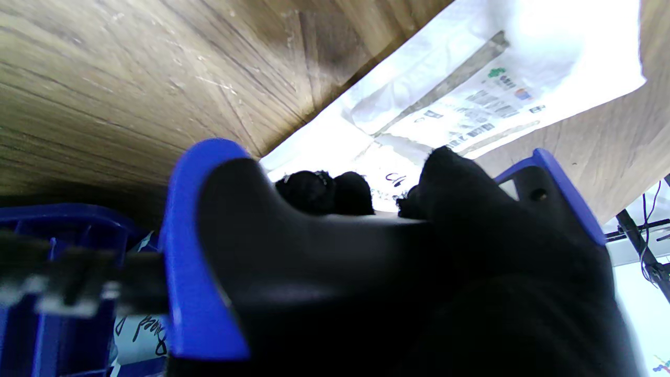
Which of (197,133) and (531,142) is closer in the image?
(197,133)

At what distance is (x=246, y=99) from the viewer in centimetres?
14.5

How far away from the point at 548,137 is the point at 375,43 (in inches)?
7.53

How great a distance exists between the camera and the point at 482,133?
19.0 cm

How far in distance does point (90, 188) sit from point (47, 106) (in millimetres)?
76

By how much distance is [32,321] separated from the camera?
132mm

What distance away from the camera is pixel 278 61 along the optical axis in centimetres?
12.9

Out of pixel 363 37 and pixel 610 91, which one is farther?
pixel 610 91

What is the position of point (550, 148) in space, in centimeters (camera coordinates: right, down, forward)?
(18.8, -3.2, 25.5)

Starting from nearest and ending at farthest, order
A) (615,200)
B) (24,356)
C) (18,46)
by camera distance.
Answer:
(18,46)
(24,356)
(615,200)

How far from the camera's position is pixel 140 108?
0.135 metres

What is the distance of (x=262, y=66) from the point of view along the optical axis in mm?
130

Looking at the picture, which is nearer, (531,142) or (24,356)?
(24,356)

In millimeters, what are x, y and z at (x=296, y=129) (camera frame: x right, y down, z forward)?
(-26, -33, 170)

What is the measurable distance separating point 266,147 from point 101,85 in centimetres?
8.4

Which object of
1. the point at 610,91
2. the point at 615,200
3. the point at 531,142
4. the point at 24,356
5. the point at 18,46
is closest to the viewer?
the point at 18,46

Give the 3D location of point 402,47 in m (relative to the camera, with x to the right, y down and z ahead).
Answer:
(0.029, -0.062, 0.130)

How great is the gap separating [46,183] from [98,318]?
86 millimetres

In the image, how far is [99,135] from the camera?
5.67 inches

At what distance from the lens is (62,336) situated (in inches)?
5.55

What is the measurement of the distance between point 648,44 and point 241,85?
22.2cm

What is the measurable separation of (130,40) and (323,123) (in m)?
0.089

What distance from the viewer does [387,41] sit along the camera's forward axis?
127mm
